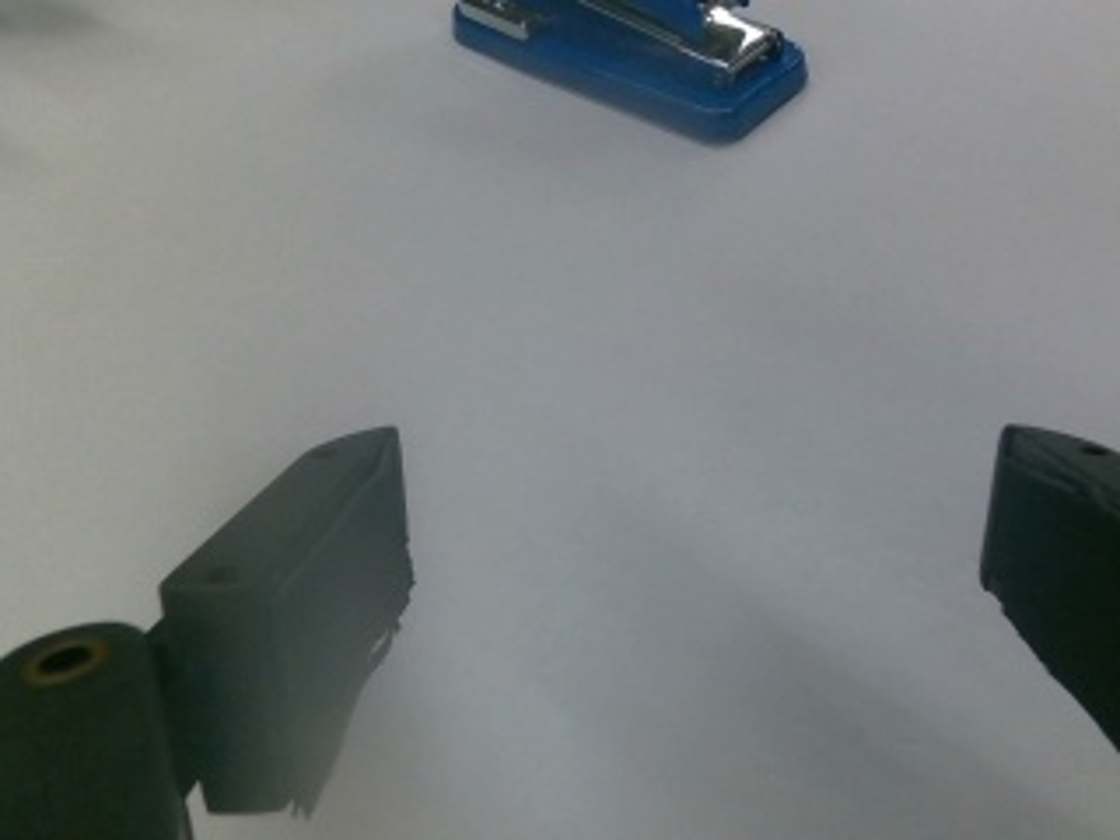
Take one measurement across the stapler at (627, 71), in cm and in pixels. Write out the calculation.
True size ~ 9.5 cm
Opposite edges: (526, 71), (806, 71)
Size in the image = 806 - 526 = 280 px
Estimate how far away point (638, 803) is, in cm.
13.3
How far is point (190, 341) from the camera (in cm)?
21.0
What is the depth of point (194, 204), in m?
0.245
